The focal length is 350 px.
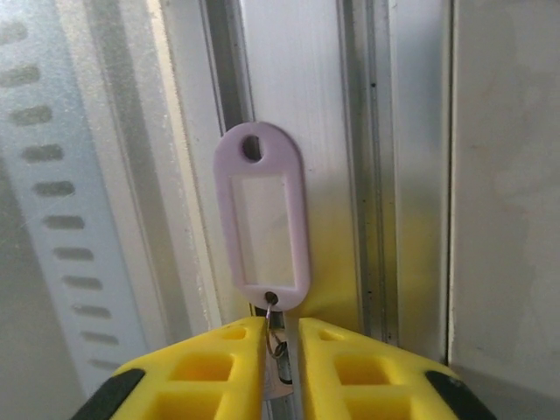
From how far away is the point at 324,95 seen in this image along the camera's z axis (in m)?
0.070

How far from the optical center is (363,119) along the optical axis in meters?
0.069

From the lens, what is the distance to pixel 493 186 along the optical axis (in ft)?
0.211

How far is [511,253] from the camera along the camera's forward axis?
6.7 cm

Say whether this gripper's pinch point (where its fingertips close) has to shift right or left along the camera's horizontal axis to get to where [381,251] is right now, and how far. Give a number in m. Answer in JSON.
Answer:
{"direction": "right", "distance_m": 0.022}

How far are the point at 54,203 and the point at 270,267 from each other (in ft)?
0.238

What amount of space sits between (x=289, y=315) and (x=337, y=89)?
5.7 centimetres

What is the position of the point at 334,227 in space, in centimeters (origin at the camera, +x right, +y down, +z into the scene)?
(1.3, 0.4, 7.8)

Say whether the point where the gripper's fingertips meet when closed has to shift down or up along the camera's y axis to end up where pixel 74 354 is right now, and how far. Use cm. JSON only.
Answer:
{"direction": "down", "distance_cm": 2.1}

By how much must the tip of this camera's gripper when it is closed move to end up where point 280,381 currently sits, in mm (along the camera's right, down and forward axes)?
(-1, 16, 4)

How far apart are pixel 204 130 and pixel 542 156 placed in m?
0.068

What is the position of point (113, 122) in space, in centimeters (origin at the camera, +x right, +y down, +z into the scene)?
(-4.3, -2.3, 8.9)

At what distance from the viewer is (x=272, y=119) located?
7.6 cm

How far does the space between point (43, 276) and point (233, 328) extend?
8.1 centimetres

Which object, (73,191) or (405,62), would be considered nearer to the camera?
(405,62)

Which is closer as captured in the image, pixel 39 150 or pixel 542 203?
pixel 542 203

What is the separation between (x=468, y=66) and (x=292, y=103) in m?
0.033

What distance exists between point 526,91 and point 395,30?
25mm

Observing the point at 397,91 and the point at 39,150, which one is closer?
the point at 397,91

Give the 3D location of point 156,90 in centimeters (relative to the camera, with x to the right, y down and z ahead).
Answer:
(-2.9, -2.9, 8.2)

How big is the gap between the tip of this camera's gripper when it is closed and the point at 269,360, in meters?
0.010

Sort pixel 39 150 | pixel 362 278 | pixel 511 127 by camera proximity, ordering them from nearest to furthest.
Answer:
pixel 511 127 < pixel 362 278 < pixel 39 150

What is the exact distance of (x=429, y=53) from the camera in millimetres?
62

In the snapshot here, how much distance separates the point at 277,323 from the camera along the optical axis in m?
0.093

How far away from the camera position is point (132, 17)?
78 millimetres

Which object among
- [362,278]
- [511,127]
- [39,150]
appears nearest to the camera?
[511,127]

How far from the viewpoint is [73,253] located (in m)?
0.110
